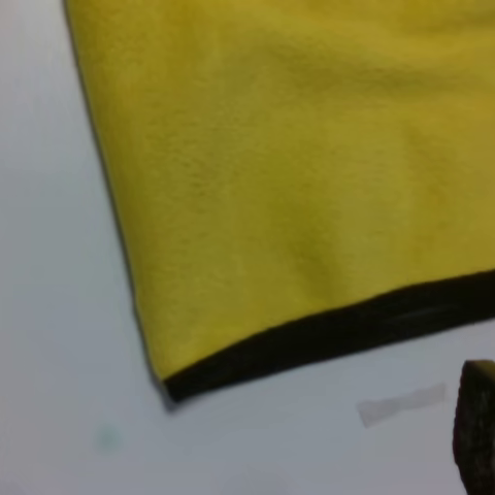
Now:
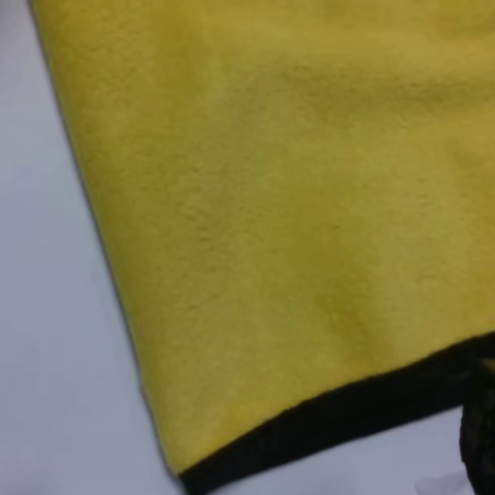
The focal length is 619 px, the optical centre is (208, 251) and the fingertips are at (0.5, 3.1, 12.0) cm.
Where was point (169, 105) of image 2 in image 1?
[174, 67]
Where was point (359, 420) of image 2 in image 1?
[315, 348]
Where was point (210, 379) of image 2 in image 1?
[195, 303]
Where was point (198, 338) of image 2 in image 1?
[187, 268]
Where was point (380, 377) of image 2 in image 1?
[333, 312]
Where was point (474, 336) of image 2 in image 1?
[412, 284]
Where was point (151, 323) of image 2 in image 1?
[147, 251]
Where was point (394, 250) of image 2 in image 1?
[353, 208]
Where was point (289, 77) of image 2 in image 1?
[275, 54]
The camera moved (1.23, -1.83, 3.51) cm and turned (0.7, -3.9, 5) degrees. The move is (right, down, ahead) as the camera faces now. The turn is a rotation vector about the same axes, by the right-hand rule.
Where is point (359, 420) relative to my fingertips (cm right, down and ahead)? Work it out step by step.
Same point in image 1: (315, 348)
Lens distortion: small
Corrected for the turn = (315, 348) rotated by (-0.7, 3.9, -5) degrees = (368, 346)
Shift in y = 346 − 420 = -74 px
Pixels from centre = 346 − 251 = 95 px
Depth = (focal length × move down − pixels from centre × move ahead) / shift = (619 × (-1.83) − 95 × 3.51) / (-74) = (-1132.77 − 333.45) / (-74) = -1466.22 / (-74) = 19.8 cm
Right of the camera = (x − centre x) × depth / focal length = (359 − 208) × 19.8 / 619 = 4.8 cm
Down from the camera = (y − centre y) × depth / focal length = (420 − 251) × 19.8 / 619 = 5.4 cm
Offset = (right, down, depth) − fingertips = (4.8, 5.4, 19.8) − (0.5, 3.1, 12.0) = (4.3, 2.3, 7.8) cm
Between the fingers? no
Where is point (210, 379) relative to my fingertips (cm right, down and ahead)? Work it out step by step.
Same point in image 1: (195, 303)
Lens distortion: small
Corrected for the turn = (195, 303) rotated by (-0.7, 3.9, -5) degrees = (242, 310)
Shift in y = 310 − 379 = -69 px
Pixels from centre = 310 − 251 = 59 px
Depth = (focal length × move down − pixels from centre × move ahead) / shift = (619 × (-1.83) − 59 × 3.51) / (-69) = (-1132.77 − 207.09) / (-69) = -1339.86 / (-69) = 19.4 cm
Right of the camera = (x − centre x) × depth / focal length = (210 − 208) × 19.4 / 619 = 0.1 cm
Down from the camera = (y − centre y) × depth / focal length = (379 − 251) × 19.4 / 619 = 4.0 cm
Offset = (right, down, depth) − fingertips = (0.1, 4.0, 19.4) − (0.5, 3.1, 12.0) = (-0.4, 0.9, 7.4) cm
Between the fingers? no
